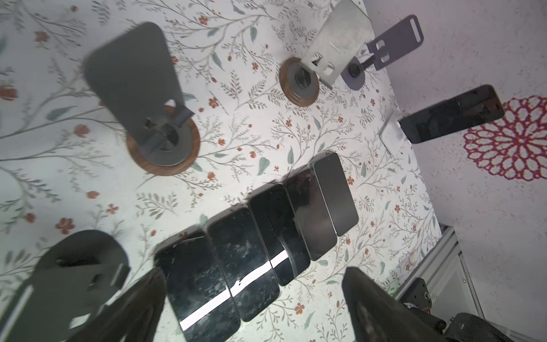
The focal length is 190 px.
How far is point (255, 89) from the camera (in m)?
0.342
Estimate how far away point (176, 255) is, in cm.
25.4
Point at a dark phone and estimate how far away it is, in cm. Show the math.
Pixel: (473, 108)
Edge pixels: (445, 100), (457, 131)
Size in pixels = √((457 − 445)² + (131 − 100)²) = 33 px
True size ≈ 6.7 cm
Depth = focal length × true size ÷ size in pixels = 190 × 6.7 ÷ 33 = 38.6 cm
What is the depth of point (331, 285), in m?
0.357
